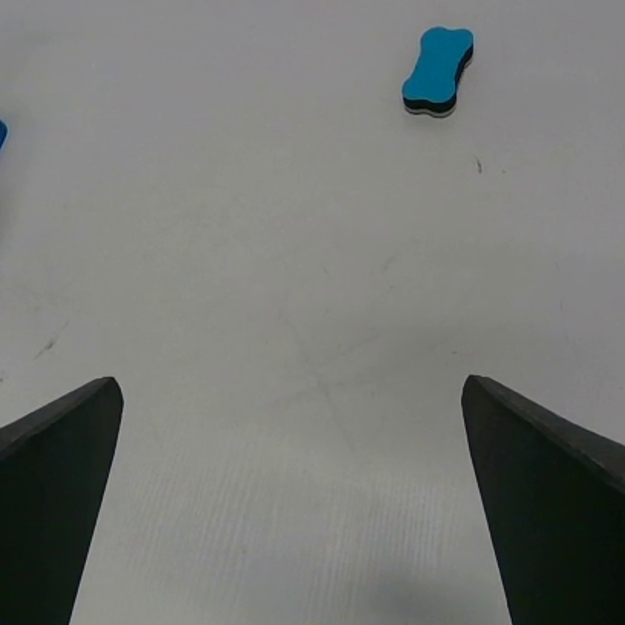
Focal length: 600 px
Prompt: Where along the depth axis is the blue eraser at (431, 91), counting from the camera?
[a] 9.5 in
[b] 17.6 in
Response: [b]

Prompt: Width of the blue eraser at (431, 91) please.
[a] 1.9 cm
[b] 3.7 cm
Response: [b]

